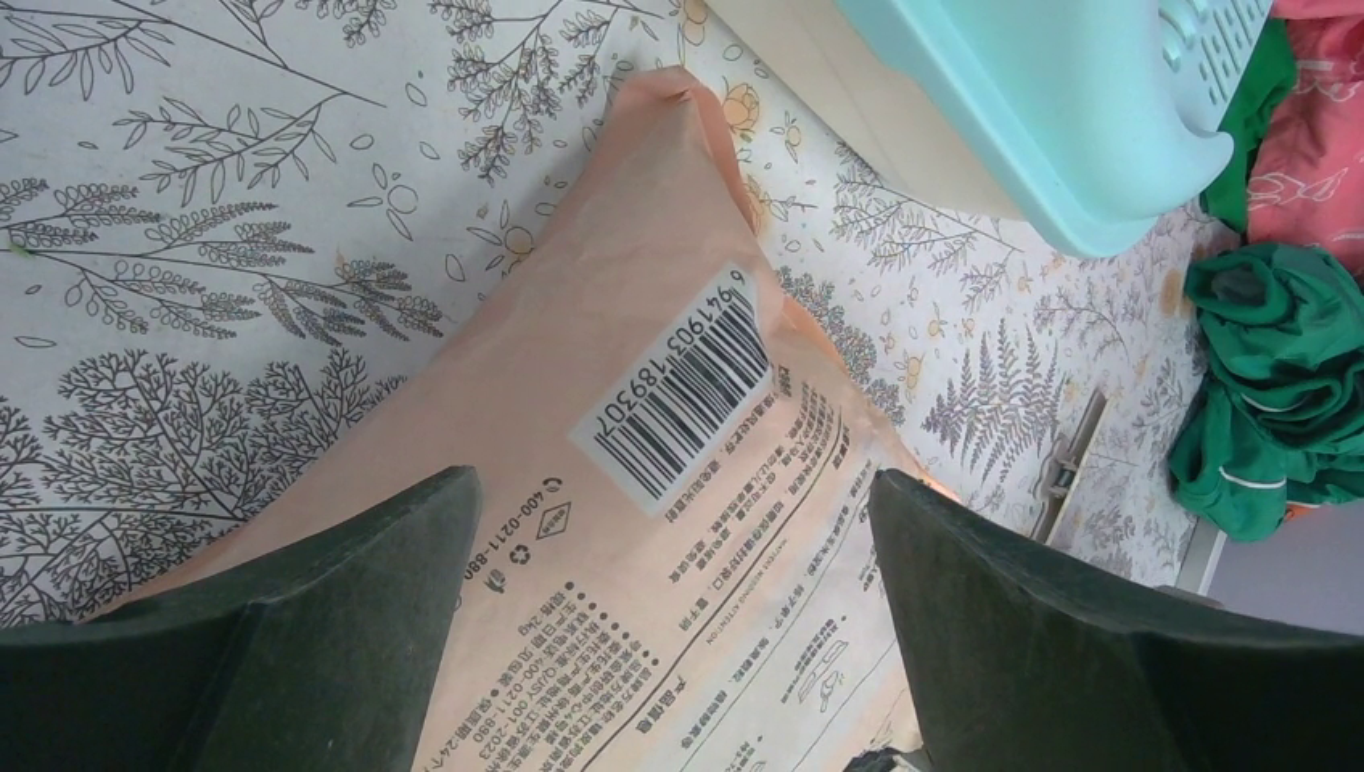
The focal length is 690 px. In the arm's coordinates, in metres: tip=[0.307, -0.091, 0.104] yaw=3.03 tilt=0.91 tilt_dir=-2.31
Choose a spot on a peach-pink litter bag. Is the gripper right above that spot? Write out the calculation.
Peach-pink litter bag: at (669, 642)
Going straight down, the gripper lands at: (604, 451)
Gap right in the image ≈ 0.015 m
Gap up in the image ≈ -0.056 m
Image right, in the arm's axes = (cos(yaw), sin(yaw)) = (cos(3.03), sin(3.03)) = (-0.994, 0.111)
Image up, in the arm's axes = (-sin(yaw), cos(yaw)) = (-0.111, -0.994)
Move = gap right · image right + gap up · image up = 0.015 · (-0.994, 0.111) + (-0.056) · (-0.111, -0.994) = (-0.009, 0.057) m
Target = tip + move = (0.307, -0.091) + (-0.009, 0.057) = (0.298, -0.034) m
Length of the move = √((-0.009)² + 0.057²) = 0.058 m
Lined up (within 0.02 m)? 0.058 ≥ 0.02, so no
